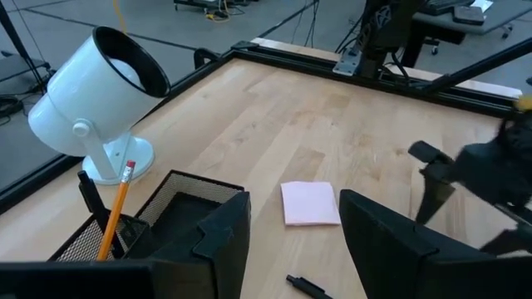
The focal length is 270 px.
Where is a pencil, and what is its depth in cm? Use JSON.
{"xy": [130, 165], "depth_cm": 22.9}
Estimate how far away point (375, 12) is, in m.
0.57
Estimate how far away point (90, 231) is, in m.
0.23
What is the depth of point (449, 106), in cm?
59.7
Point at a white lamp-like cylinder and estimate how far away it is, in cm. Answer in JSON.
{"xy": [110, 85], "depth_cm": 29.8}
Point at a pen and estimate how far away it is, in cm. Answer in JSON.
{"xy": [300, 282], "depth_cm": 29.1}
